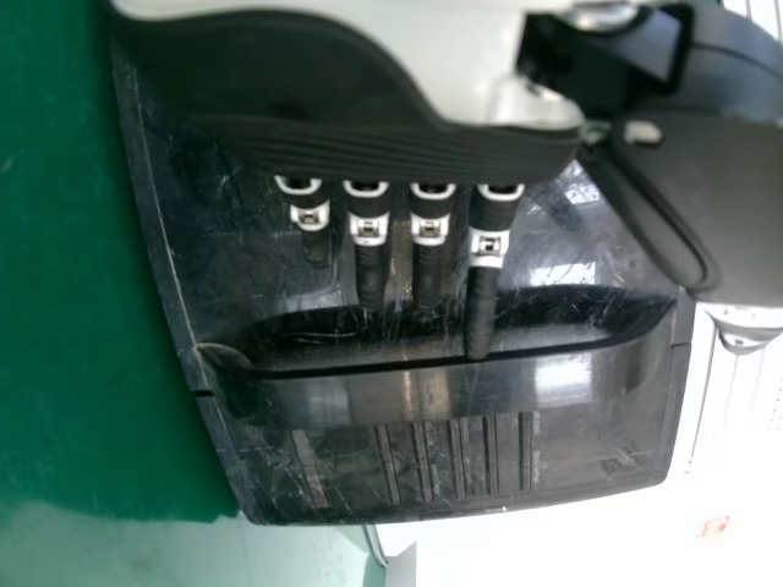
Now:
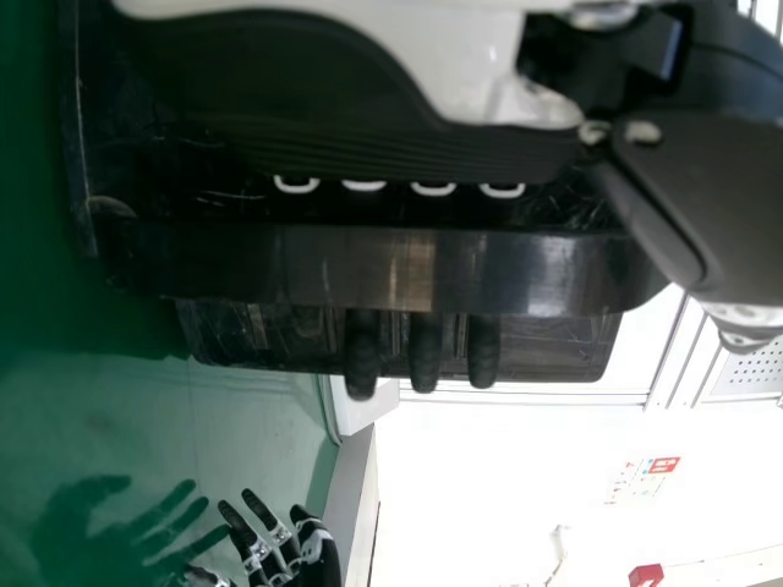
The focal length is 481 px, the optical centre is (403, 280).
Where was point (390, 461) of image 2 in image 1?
[437, 573]
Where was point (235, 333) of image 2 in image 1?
[292, 495]
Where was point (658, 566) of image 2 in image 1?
out of view
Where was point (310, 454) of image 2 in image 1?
[361, 584]
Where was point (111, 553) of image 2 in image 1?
out of view
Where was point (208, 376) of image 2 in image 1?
[260, 532]
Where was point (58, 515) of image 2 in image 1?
out of view
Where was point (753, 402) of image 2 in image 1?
out of view
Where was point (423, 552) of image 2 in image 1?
out of view
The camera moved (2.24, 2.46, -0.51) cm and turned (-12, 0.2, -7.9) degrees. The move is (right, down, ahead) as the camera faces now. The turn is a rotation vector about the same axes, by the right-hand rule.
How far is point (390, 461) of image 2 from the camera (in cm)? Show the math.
Match in image 1: (437, 573)
Lens distortion: too large to triangulate
Depth ≈ 98.5 cm
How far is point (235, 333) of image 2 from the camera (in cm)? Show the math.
Match in image 1: (292, 495)
Lens distortion: too large to triangulate
Depth ≈ 26.4 cm
